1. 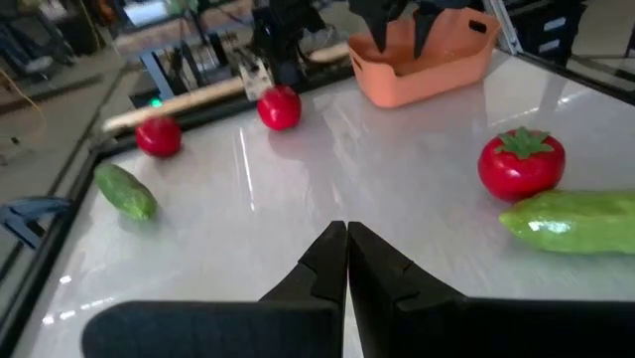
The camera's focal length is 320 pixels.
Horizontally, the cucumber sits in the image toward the left.
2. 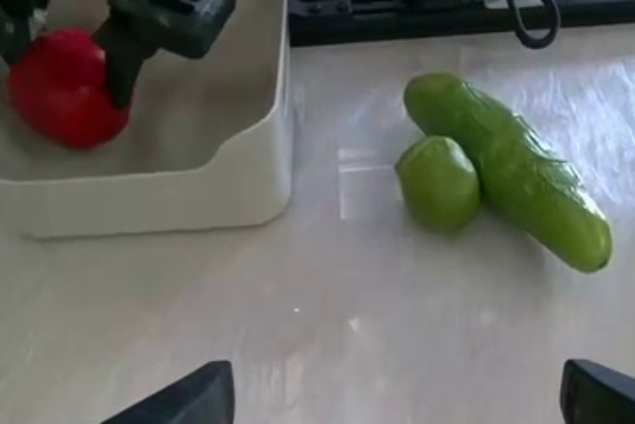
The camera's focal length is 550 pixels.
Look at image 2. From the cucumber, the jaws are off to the left as seen in the photo.
